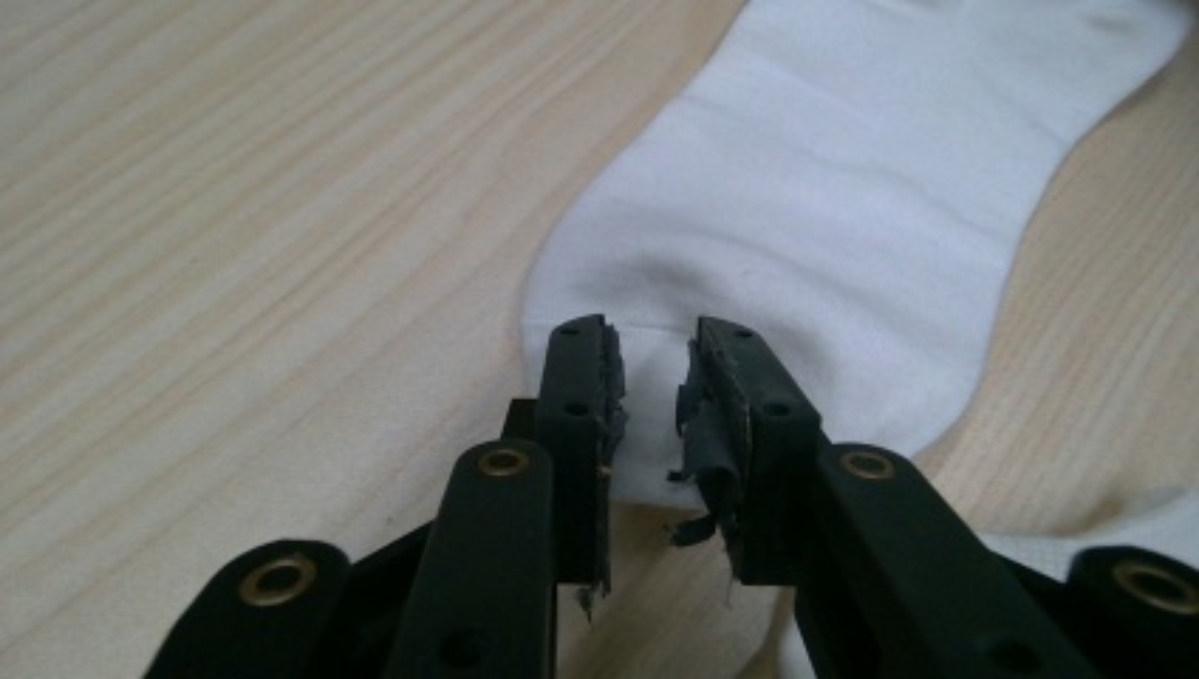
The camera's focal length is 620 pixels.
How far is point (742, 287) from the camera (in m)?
0.108
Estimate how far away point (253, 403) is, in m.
0.114
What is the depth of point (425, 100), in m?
0.144
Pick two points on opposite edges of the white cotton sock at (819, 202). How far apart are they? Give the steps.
Actual size ≈ 8.3 cm
Endpoints: (665, 110), (996, 307)
Size in the image = √((996 - 665)² + (307 - 110)²) = 385 px
